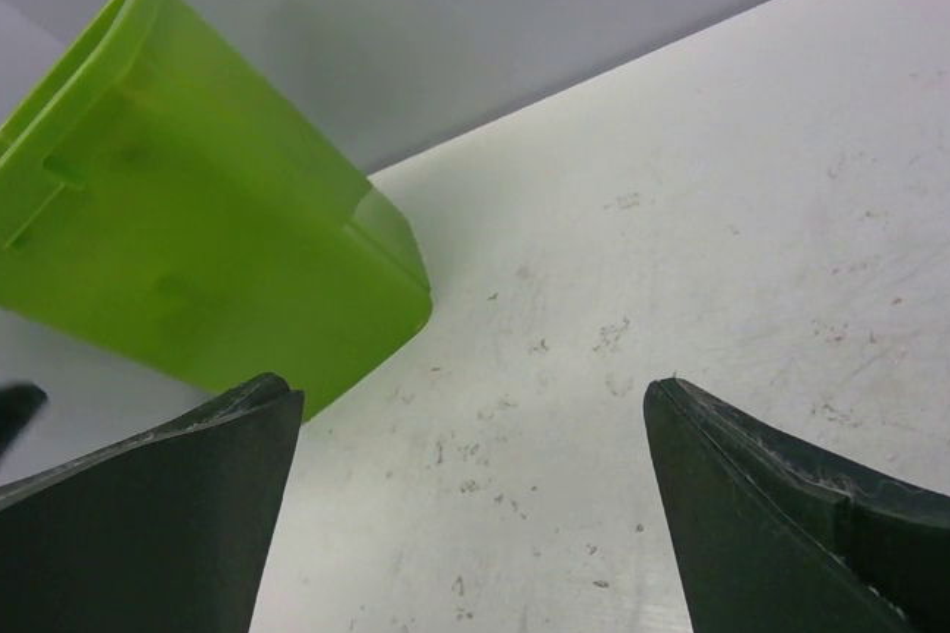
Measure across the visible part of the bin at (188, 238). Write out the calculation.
Real size: about 45.7 cm
Edge pixels: (14, 112), (343, 393)
Size in pixels = sqrt((343 - 14)^2 + (393 - 112)^2) = 433 px
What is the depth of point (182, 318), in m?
0.58
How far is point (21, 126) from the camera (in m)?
0.67
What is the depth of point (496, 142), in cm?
78.1
